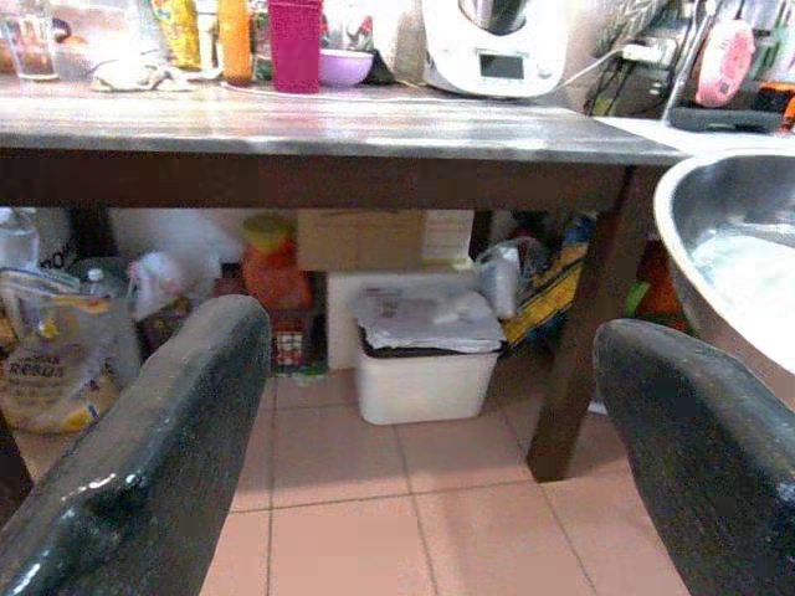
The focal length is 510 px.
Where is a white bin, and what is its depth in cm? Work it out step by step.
Location: (401, 390)
Endpoints: (357, 381), (486, 393)
Apparent size = sqrt((486 - 357)^2 + (393 - 381)^2) = 130 px
Actual size: about 30.0 cm
Depth = focal length * actual size / apparent size = 510 * 30.0 / 130 = 117.7 cm
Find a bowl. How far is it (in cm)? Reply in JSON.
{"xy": [343, 67], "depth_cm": 98.8}
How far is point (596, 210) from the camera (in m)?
0.753
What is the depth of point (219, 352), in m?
0.076
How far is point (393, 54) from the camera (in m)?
1.116
